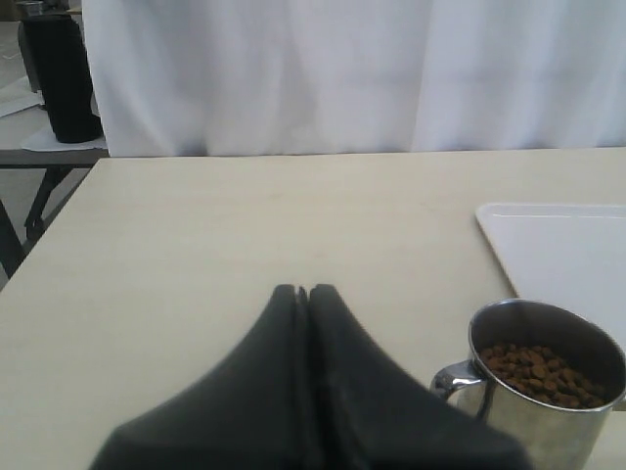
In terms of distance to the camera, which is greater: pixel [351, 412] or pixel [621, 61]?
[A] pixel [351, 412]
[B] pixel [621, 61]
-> [B] pixel [621, 61]
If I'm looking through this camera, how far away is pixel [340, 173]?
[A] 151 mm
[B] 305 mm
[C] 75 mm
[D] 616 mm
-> [D] 616 mm
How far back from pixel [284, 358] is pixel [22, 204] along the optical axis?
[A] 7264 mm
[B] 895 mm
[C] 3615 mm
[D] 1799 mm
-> [B] 895 mm
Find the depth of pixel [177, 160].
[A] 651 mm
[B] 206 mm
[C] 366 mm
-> [A] 651 mm
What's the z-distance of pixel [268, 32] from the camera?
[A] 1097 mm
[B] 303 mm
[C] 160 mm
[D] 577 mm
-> [D] 577 mm
